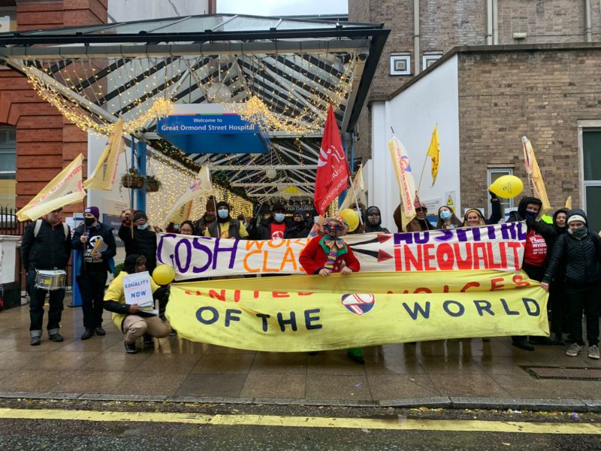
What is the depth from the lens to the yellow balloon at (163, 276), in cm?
548.4
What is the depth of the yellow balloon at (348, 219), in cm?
599.2
